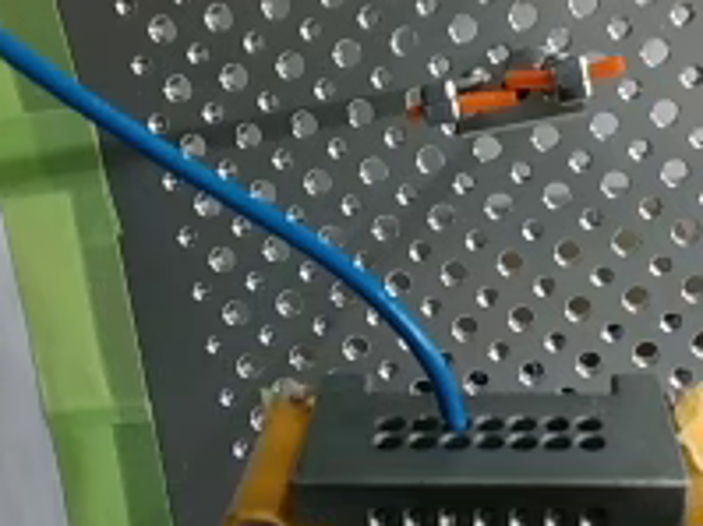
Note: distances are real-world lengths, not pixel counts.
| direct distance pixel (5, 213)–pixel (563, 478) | 325 millimeters |
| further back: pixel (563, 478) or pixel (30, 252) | Pixel (30, 252) |
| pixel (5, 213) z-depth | 396 millimeters |
